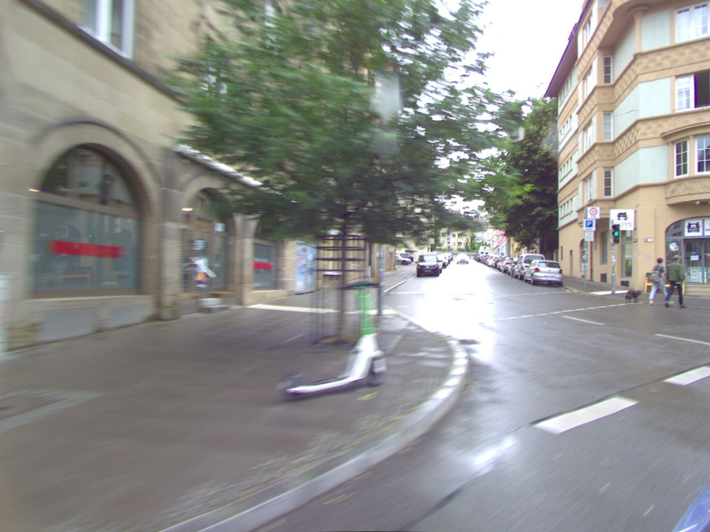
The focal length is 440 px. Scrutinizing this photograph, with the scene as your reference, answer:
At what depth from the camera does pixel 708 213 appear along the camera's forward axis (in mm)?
19484

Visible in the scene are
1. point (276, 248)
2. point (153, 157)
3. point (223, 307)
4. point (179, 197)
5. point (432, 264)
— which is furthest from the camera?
point (432, 264)

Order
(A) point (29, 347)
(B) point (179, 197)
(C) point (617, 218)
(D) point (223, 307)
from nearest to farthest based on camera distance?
1. (A) point (29, 347)
2. (B) point (179, 197)
3. (D) point (223, 307)
4. (C) point (617, 218)

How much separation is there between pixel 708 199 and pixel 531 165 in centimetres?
2132

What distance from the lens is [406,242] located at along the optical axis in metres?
7.70

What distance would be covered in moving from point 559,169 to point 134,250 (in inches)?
1490

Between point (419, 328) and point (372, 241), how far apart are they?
2.33 meters

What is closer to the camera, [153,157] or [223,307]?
[153,157]

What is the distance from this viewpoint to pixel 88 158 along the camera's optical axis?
31.4 feet

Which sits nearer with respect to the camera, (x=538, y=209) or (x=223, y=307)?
(x=223, y=307)

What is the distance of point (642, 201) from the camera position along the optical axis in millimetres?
20878

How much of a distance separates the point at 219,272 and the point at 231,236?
1.08 metres

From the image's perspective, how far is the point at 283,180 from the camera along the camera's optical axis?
7.51 meters

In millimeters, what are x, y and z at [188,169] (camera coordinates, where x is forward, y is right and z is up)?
(10452, -3883, 2170)

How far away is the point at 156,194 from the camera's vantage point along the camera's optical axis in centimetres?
941

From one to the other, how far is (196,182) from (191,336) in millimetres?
4290

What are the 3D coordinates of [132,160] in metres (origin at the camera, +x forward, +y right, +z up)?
(8.70, -4.30, 1.98)

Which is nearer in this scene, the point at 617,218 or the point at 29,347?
the point at 29,347

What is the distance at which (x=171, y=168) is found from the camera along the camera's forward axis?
973cm

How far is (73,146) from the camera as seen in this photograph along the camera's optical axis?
25.3ft

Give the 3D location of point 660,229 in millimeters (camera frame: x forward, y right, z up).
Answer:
(20394, 14587, 1675)

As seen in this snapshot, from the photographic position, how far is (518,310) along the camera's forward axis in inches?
516

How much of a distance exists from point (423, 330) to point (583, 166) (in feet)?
79.3
